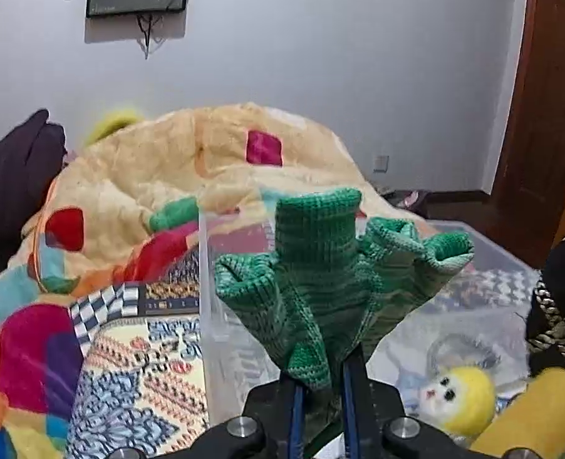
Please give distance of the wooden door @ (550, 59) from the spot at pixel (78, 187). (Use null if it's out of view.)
7.4 feet
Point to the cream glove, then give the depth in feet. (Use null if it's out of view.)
null
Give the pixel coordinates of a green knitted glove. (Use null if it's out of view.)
(325, 278)
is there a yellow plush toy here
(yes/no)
yes
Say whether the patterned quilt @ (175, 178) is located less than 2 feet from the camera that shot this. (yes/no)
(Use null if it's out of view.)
no
